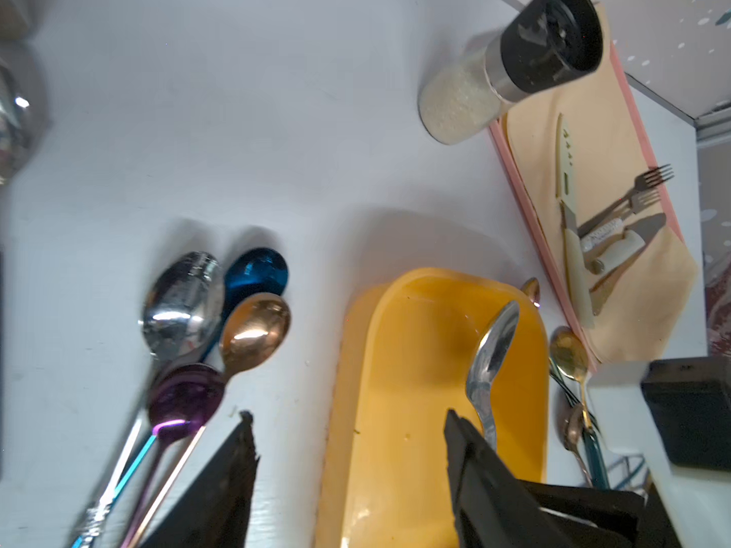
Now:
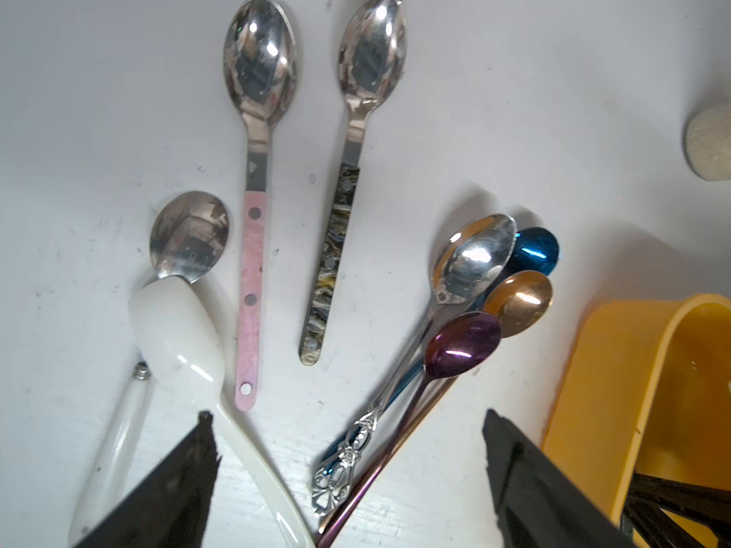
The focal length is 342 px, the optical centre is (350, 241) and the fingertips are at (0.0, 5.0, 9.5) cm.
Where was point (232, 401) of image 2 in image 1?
out of view
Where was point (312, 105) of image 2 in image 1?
out of view
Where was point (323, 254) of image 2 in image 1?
out of view
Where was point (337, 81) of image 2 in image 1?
out of view
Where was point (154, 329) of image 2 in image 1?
out of view
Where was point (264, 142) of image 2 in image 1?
out of view
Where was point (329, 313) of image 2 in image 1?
[2, 427]
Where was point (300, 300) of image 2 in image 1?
out of view
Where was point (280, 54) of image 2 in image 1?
out of view
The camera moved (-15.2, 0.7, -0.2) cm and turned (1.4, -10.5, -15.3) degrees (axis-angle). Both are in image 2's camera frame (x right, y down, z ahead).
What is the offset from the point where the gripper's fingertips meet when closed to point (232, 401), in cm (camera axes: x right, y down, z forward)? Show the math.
Match in image 1: out of view, so can't triangulate
Depth ≈ 19.7 cm
Right of the camera ≈ -6.9 cm
Down from the camera ≈ 8.7 cm
Offset = (right, down, depth) - fingertips = (-6.9, 8.7, 19.7) - (0.0, 5.0, 9.5) = (-6.9, 3.7, 10.2) cm
If I closed now, would that point be between the fingertips? no
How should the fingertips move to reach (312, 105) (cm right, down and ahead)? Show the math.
Match in image 1: out of view, so can't triangulate
Depth ≈ 21.7 cm
Right of the camera ≈ -2.5 cm
Down from the camera ≈ -8.1 cm
Offset = (right, down, depth) - fingertips = (-2.5, -8.1, 21.7) - (0.0, 5.0, 9.5) = (-2.5, -13.1, 12.2) cm
If I closed now, would that point be between the fingertips? no
